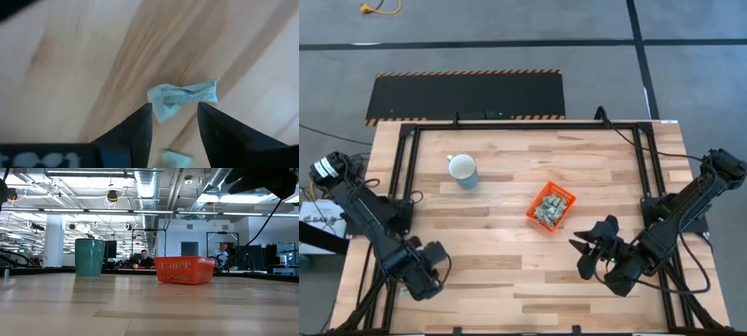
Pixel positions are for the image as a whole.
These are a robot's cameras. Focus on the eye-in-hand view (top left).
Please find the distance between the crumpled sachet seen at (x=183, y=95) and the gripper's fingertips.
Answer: 35 mm
